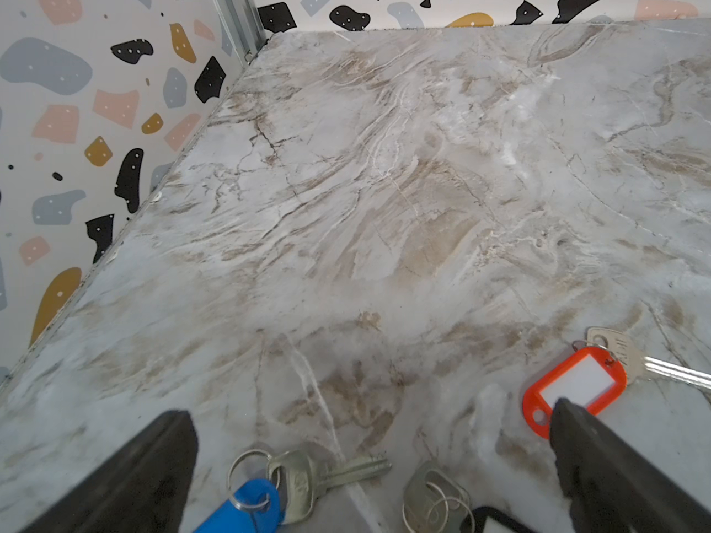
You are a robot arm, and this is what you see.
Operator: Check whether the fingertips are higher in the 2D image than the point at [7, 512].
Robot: yes
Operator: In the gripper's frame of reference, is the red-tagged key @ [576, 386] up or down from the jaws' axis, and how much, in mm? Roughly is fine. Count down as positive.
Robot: 48
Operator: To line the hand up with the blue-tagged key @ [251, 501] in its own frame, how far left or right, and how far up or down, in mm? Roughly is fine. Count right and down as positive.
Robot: [-49, 75]
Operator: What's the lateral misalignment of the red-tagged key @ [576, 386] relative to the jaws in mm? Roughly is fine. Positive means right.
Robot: 89
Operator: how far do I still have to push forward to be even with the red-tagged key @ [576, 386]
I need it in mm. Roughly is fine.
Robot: 52
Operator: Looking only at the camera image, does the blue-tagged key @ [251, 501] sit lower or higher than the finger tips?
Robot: lower
